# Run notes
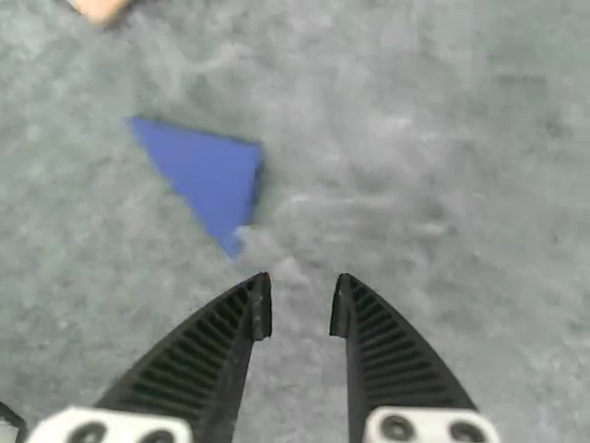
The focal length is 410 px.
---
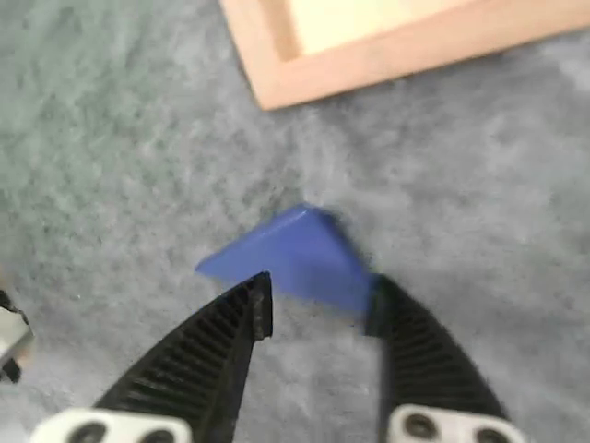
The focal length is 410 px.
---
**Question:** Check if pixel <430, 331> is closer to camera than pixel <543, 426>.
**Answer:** Yes.

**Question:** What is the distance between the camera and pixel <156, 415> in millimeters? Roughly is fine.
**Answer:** About 76 mm.

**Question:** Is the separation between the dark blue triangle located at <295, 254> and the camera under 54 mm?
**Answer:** No.

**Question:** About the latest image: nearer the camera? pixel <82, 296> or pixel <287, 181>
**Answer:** Pixel <287, 181>.

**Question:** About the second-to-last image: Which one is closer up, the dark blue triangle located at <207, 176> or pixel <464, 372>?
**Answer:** The dark blue triangle located at <207, 176>.

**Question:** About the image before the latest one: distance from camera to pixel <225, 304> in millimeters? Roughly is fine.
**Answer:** About 111 mm.

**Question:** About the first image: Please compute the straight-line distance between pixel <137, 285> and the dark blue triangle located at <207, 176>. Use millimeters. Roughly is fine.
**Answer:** About 55 mm.

